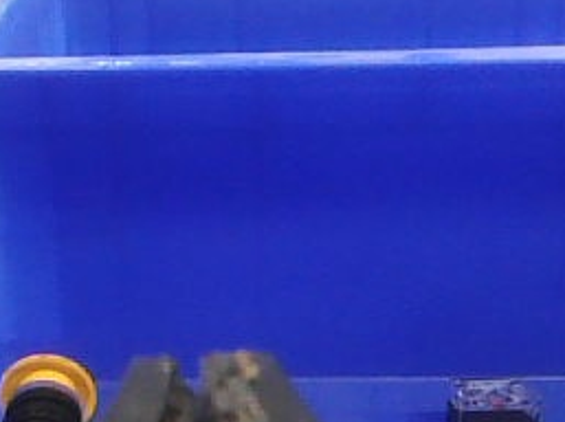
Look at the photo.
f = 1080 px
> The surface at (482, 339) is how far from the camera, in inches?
20 inches
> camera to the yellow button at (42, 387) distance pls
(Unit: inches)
16 inches
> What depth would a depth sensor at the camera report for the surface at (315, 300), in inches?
20 inches
